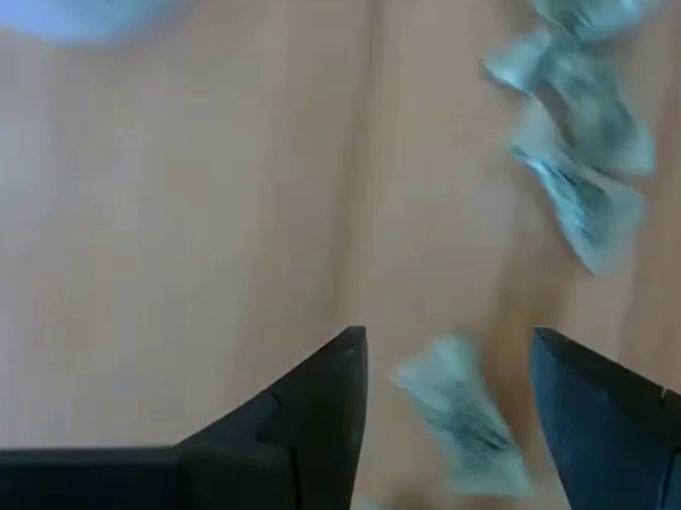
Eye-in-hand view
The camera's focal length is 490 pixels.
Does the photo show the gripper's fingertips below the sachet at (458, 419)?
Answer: No
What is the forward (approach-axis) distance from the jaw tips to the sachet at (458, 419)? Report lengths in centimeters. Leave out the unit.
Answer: 3.8
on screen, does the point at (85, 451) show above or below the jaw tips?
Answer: Below
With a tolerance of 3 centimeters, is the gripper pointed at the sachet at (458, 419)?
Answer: No
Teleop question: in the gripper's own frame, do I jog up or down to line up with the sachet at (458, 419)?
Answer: down
